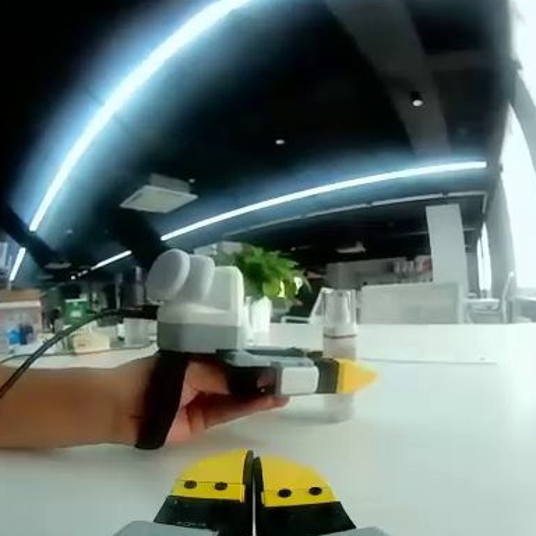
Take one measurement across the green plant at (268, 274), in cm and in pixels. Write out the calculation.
Physical size ≈ 20.2 cm
Edges: (250, 245), (282, 296)
Apparent size = √((282 - 250)² + (296 - 245)²) = 60 px
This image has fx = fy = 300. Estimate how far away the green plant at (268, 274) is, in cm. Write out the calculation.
Depth = focal length × physical size / apparent size = 300 × 20.2 / 60 = 101.0 cm
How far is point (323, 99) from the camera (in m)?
2.17
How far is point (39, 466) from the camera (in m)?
0.16
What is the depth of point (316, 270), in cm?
548.8
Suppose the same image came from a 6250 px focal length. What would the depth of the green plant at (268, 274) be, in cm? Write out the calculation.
Depth = focal length × physical size / apparent size = 6250 × 20.2 / 60 = 2104.2 cm
